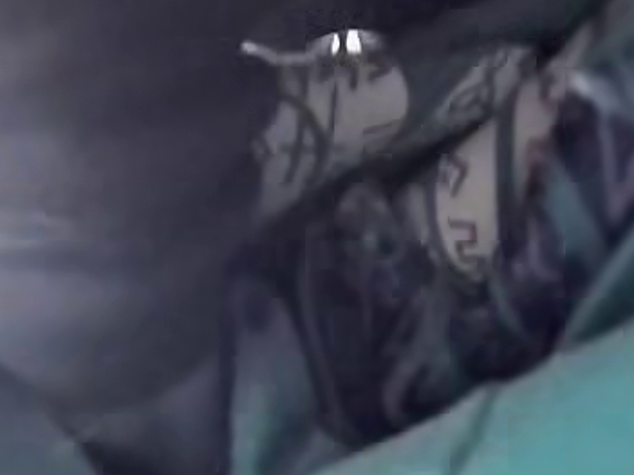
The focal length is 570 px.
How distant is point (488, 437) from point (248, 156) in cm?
4.5

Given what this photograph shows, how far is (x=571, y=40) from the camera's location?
3.68 inches

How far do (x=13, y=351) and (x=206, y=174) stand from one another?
36mm

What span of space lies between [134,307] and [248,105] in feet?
0.100

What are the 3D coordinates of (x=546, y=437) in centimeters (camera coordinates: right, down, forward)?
(2.4, 2.1, 5.9)

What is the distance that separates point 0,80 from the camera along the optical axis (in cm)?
5.6

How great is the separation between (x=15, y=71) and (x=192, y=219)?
0.025 m

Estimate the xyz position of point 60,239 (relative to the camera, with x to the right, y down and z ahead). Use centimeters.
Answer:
(-3.1, 0.0, 6.8)

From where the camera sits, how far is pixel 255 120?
0.072 meters

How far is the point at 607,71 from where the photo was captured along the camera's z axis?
0.319ft

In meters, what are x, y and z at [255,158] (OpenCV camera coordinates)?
(-0.008, -0.011, 0.078)

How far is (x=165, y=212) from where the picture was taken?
0.232ft

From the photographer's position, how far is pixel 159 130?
65mm

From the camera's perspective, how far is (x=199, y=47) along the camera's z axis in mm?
63

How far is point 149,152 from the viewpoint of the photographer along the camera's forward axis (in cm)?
6.6

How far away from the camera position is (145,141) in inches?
2.56

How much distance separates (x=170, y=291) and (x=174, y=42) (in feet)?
0.106
